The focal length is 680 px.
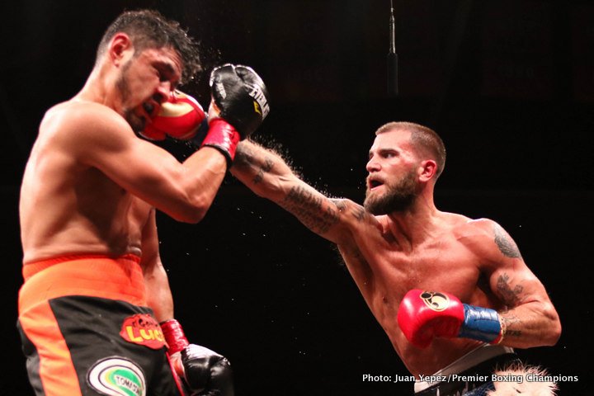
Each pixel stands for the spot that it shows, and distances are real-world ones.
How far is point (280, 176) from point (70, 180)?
38.6 inches

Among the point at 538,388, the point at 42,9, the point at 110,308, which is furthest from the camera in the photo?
the point at 42,9

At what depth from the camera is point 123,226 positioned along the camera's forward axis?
4.75 feet

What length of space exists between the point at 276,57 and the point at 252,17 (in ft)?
0.98

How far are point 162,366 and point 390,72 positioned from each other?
1.76m

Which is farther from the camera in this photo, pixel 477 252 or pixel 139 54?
pixel 477 252

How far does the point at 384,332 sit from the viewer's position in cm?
436

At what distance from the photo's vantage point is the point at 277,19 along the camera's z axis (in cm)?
438

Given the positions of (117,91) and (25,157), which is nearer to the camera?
(117,91)

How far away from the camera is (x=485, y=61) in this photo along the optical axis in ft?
14.3

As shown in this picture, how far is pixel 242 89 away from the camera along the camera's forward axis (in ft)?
5.58

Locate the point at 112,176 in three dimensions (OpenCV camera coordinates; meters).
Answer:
(-0.37, -0.04, 1.37)

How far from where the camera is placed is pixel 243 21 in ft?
14.0

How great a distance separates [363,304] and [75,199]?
318 cm

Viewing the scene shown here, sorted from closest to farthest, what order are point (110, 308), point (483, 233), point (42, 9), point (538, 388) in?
point (110, 308) → point (538, 388) → point (483, 233) → point (42, 9)

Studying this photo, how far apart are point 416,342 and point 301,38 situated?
9.17 feet

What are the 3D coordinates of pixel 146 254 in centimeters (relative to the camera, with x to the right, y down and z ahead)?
(-39, 15, 175)

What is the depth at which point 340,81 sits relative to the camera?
4363mm

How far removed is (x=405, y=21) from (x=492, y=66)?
0.64 m

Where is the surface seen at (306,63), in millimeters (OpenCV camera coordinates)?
(61, -869, 4363)

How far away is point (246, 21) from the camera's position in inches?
168

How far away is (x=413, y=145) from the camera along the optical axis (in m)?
2.51

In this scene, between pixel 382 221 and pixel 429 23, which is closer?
pixel 382 221
